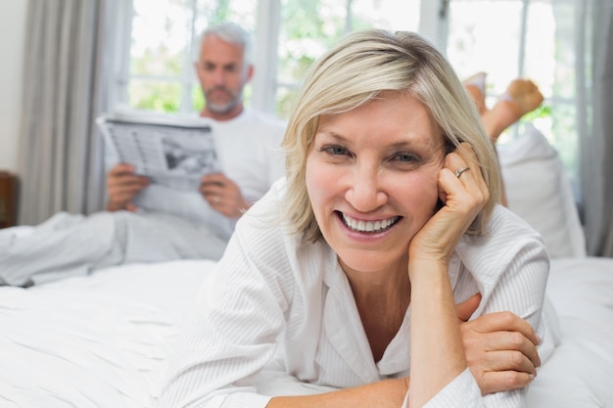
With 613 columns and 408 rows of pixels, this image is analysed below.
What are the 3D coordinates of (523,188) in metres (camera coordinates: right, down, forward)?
(0.82, -0.06, 2.85)

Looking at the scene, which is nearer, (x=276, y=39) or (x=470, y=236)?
(x=470, y=236)

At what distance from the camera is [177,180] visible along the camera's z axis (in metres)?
2.91

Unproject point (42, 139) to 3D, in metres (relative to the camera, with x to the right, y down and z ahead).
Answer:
(-1.29, -0.32, 3.68)

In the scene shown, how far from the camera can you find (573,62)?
3119 millimetres

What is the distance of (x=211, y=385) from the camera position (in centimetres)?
123

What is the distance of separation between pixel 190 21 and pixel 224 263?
2.65 metres

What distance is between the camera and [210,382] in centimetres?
124

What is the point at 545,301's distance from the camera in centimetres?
164

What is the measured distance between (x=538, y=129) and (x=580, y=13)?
0.52 meters

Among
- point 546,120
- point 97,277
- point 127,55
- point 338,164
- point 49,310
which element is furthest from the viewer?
point 127,55

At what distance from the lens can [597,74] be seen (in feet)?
9.91

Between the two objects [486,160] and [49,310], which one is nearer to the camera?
[486,160]

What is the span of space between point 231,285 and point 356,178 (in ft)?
1.01

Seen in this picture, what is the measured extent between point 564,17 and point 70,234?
7.01 feet

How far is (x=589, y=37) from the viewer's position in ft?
10.1

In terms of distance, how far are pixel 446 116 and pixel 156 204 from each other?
194cm

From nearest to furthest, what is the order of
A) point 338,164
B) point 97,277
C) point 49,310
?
point 338,164 < point 49,310 < point 97,277

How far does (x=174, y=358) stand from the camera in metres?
1.28

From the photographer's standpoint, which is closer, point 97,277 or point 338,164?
point 338,164

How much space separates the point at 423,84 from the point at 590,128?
2.13m

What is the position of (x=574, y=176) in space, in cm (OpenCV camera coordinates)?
(112, -11, 315)

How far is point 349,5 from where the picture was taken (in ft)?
11.7
